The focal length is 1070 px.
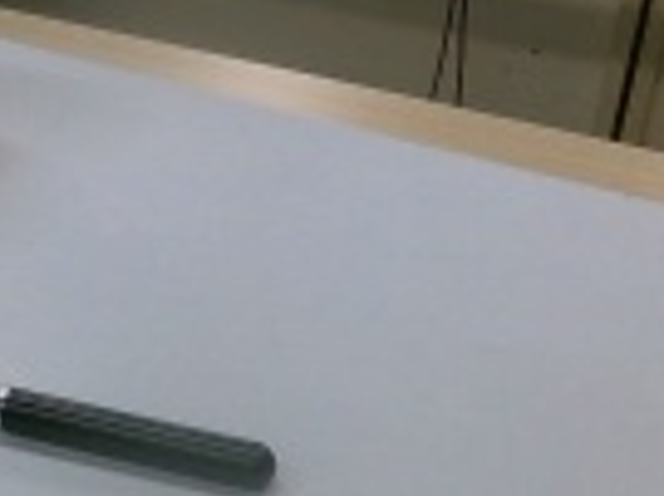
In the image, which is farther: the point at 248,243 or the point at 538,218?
the point at 538,218

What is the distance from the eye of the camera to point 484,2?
1.560 meters

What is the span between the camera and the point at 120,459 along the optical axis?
0.280m

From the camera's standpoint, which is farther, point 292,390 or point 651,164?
point 651,164

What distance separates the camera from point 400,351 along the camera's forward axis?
34.4cm

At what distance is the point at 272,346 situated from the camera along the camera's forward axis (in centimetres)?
33.7

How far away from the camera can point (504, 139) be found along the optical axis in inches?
21.52

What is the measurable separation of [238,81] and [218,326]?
273mm

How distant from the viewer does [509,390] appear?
0.332m

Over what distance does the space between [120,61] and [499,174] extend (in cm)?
24.2

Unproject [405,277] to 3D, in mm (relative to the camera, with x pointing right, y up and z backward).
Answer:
(23, -10, -384)

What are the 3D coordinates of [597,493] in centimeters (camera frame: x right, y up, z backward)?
(6.5, -6.3, -29.7)

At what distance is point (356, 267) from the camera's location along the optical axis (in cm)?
38.4

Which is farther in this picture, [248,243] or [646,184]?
[646,184]

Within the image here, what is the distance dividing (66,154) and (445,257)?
16.1cm

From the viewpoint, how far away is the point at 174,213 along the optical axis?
40.6 centimetres

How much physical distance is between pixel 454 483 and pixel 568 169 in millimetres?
262
